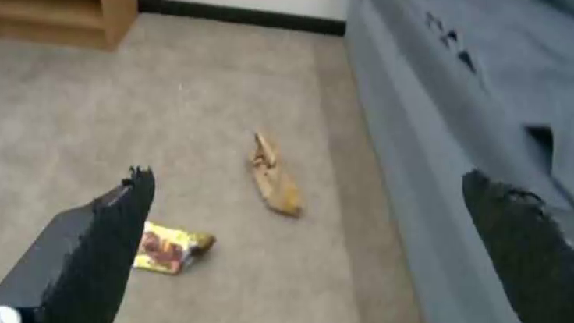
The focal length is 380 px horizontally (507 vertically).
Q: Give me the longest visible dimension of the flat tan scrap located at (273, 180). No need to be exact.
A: The longest side of the flat tan scrap located at (273, 180) is approximately 6in.
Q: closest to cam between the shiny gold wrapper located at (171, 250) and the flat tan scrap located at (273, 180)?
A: Between the shiny gold wrapper located at (171, 250) and the flat tan scrap located at (273, 180), the one closer to the camera is the shiny gold wrapper.
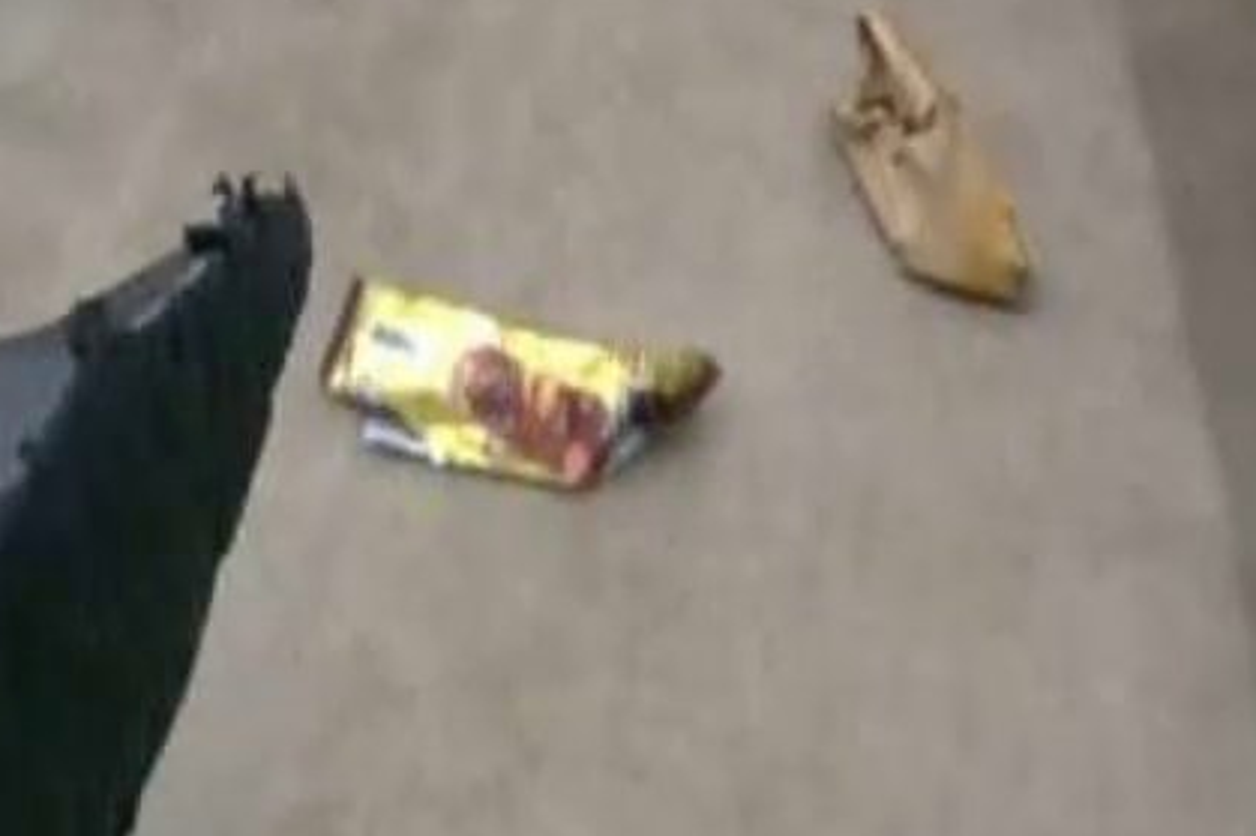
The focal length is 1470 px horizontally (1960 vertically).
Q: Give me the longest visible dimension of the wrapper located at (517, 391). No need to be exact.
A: The longest side of the wrapper located at (517, 391) is approximately 7in.
